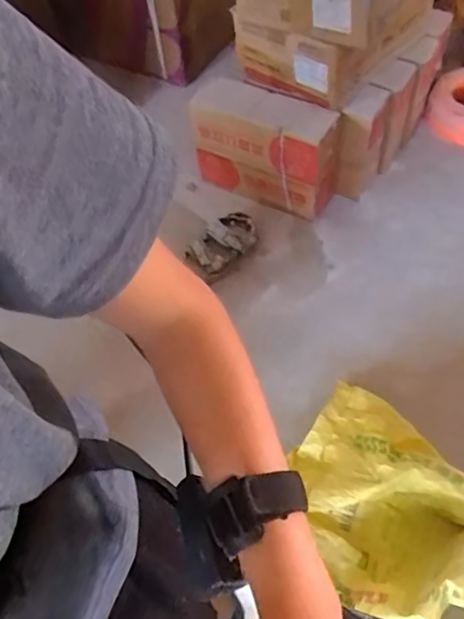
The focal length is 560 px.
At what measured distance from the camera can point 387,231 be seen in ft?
6.105

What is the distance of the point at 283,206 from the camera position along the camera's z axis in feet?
5.657

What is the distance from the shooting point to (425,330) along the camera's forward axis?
156.5 cm

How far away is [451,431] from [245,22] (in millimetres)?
1171

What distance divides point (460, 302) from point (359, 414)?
0.529 meters

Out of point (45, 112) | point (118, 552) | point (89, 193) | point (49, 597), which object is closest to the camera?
point (45, 112)

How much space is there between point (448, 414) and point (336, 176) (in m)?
0.704

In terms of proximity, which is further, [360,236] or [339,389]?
[360,236]

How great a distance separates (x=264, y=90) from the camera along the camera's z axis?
1608 mm

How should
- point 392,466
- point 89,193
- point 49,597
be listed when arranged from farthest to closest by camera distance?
point 392,466 → point 49,597 → point 89,193

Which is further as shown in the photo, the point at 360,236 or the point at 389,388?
the point at 360,236

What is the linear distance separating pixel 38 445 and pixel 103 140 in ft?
0.487

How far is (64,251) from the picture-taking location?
0.249 meters

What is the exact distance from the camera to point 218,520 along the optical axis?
0.323 meters

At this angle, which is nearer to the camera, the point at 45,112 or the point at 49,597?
the point at 45,112

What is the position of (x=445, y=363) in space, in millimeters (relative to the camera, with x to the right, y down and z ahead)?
(551, 139, 1449)

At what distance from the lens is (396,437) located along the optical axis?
1.282m

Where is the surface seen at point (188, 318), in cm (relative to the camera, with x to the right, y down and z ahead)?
(-2.6, 0.5, 33.8)

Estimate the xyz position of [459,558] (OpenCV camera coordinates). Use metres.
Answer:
(0.424, 0.465, 1.056)

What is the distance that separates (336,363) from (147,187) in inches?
41.10

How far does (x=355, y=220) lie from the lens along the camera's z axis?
1875 mm

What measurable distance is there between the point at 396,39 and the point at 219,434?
1.401 metres

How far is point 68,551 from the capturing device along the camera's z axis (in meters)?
0.361
